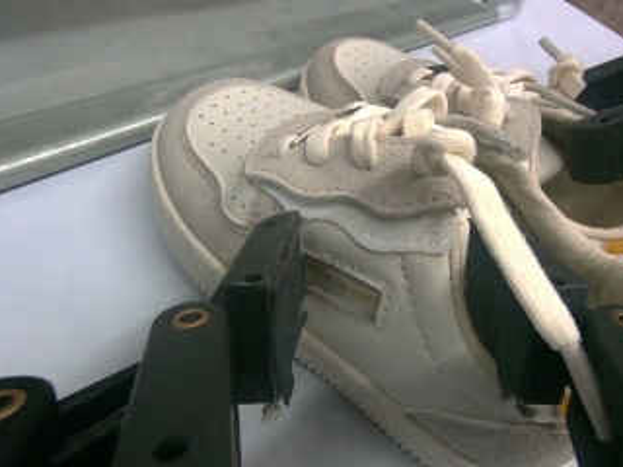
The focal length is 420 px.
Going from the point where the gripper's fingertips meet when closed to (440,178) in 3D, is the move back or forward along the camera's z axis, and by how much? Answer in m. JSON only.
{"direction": "back", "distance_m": 0.025}

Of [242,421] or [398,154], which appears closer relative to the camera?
[398,154]

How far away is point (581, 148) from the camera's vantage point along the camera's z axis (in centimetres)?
12.4

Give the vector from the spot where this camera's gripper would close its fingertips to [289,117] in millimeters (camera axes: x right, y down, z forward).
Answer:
(-26, -42, 18)

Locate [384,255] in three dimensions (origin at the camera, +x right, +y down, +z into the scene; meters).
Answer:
(0.016, 0.005, 0.090)

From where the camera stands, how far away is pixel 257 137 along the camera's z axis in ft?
0.41

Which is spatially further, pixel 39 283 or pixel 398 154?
pixel 39 283

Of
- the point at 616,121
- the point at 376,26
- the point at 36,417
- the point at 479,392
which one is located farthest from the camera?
the point at 376,26

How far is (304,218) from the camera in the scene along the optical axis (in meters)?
0.10

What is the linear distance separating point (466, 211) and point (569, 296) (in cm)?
2.6

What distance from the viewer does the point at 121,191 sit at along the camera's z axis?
6.16 inches

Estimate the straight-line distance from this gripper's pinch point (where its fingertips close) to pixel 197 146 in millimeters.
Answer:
62

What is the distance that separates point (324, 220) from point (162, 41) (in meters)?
0.16

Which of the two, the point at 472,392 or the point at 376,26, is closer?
the point at 472,392

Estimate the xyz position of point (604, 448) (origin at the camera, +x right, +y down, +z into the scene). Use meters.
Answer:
(0.040, 0.029, 0.054)

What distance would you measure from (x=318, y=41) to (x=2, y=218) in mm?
173

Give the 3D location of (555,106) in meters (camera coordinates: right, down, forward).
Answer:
(0.089, -0.047, 0.146)

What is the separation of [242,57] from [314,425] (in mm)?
173

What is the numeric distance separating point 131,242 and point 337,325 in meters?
0.08

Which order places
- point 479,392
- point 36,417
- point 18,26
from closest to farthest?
point 36,417 → point 479,392 → point 18,26

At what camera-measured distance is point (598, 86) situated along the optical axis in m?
0.15

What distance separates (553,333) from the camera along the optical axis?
0.203 ft

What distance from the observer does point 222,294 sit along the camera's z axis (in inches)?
2.88

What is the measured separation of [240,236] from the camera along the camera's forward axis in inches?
4.34

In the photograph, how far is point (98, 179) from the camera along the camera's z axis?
0.16 meters

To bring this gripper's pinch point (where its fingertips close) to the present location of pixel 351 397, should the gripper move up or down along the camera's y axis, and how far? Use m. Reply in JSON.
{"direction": "down", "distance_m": 0.039}

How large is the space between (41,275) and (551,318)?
0.14 meters
